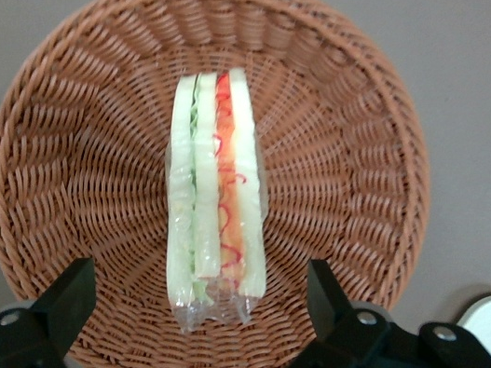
Operator: Would you say the end effector should go up or down, in its camera view, to point directly at the sandwich at [214, 201]?
Robot: Up.
Operator: how far forward must the claw go to be level with the sandwich at [214, 201]
Measure in m. Round it.
Robot: 0.02 m.
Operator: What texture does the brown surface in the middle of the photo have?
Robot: A woven, wicker-like texture
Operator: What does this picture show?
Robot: A plastic-wrapped sandwich lies in a round brown wicker basket on a grey surface, with two black gripper fingers at the bottom of the view.
